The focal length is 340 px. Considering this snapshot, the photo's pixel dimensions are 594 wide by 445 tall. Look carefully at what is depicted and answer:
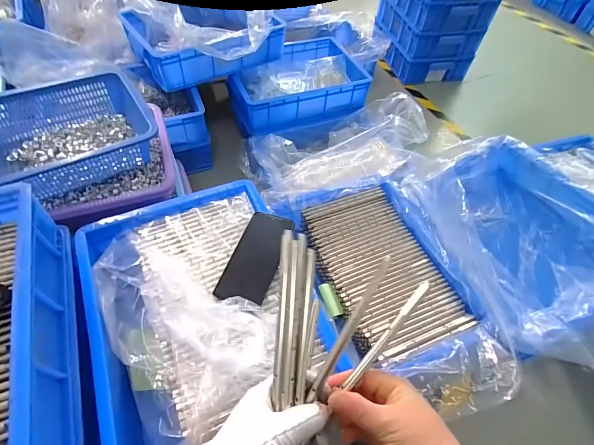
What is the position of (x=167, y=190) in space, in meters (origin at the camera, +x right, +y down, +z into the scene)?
(-0.265, -0.066, 0.693)

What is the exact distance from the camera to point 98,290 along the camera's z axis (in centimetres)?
47.3

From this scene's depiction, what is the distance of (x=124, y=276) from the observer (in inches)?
18.49

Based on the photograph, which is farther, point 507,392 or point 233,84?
point 233,84

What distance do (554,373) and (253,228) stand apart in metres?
0.741

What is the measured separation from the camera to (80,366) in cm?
42.7

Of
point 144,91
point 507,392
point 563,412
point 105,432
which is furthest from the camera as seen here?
point 144,91

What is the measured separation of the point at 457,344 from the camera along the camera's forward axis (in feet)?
1.804

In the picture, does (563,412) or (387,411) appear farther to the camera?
(563,412)

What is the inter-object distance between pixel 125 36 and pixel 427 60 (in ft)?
3.612

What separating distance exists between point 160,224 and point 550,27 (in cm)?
230.7

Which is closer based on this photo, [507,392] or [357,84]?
[507,392]

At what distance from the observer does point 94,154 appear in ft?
2.036

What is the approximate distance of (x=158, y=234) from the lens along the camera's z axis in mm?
569

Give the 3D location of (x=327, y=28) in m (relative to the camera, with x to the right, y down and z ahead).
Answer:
(0.133, -0.841, 1.468)

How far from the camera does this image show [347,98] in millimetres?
1068

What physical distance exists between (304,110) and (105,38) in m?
0.630

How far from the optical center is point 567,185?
68.9 centimetres

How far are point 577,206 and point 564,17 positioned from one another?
76.67 inches

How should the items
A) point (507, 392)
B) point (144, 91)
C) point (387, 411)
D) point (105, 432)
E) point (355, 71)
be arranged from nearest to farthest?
point (387, 411)
point (105, 432)
point (507, 392)
point (144, 91)
point (355, 71)

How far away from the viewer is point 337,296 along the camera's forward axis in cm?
67.2

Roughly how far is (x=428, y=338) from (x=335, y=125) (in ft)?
2.405

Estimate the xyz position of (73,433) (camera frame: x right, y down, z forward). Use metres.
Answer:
(-0.252, 0.239, 0.382)
